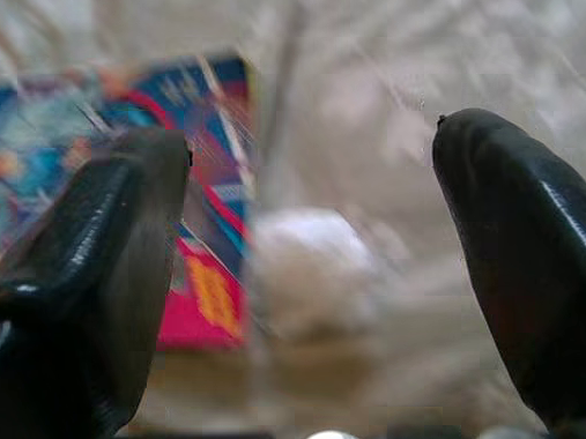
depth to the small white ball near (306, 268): 224mm
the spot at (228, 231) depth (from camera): 232mm
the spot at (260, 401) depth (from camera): 230mm
